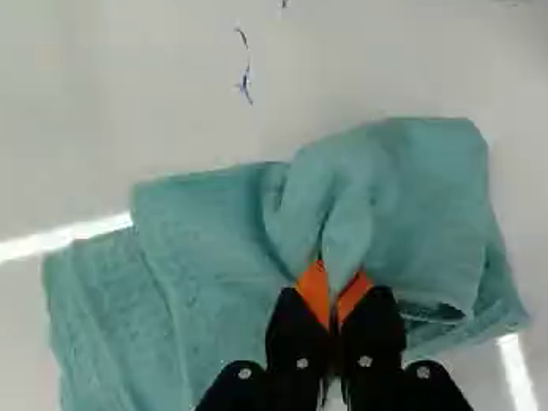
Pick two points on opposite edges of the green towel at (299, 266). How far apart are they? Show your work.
Actual size: about 24.1 cm
Opposite edges: (55, 354), (488, 199)
Apparent size = sqrt((488 - 55)^2 + (354 - 199)^2) = 460 px
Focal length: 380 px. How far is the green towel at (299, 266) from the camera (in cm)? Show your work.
Distance from the camera = focal length * actual size / apparent size = 380 * 24.1 / 460 = 19.9 cm
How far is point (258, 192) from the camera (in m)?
0.200
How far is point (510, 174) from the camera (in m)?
0.226
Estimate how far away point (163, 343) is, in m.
0.190
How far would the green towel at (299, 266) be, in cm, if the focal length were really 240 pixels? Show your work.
Distance from the camera = focal length * actual size / apparent size = 240 * 24.1 / 460 = 12.6 cm
